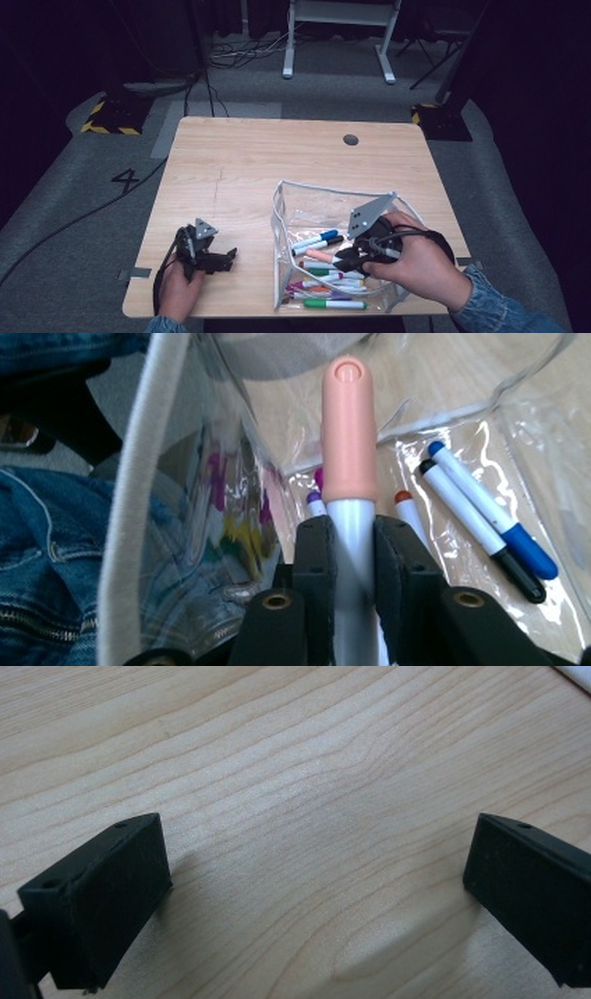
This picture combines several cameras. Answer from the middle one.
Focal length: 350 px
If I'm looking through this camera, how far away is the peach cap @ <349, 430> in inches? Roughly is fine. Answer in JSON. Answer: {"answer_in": 4}
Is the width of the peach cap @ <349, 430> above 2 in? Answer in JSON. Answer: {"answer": false}
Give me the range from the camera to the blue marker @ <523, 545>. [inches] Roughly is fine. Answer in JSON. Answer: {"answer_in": 10}
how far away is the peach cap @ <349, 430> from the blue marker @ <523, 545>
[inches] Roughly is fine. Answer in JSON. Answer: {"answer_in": 8}
